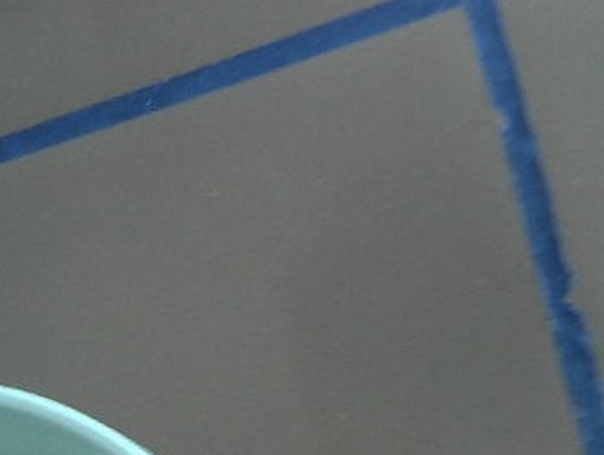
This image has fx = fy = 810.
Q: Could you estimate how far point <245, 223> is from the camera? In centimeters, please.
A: Roughly 27.7 cm.
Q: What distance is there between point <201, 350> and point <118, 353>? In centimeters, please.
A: Roughly 3.1 cm.
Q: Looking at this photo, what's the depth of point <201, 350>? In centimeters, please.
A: Roughly 27.4 cm.
